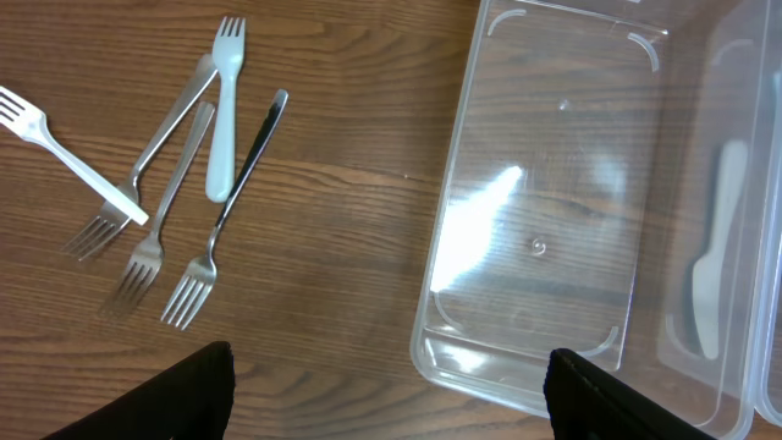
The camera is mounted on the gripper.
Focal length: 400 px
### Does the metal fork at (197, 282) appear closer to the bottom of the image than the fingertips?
No.

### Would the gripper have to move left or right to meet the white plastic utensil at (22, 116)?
left

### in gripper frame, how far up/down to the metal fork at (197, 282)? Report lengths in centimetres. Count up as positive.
-10.6

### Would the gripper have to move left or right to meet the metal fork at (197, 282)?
left

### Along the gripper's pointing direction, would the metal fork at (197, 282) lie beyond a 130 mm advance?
Yes.

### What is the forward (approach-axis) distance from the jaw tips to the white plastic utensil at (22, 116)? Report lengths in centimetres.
25.0

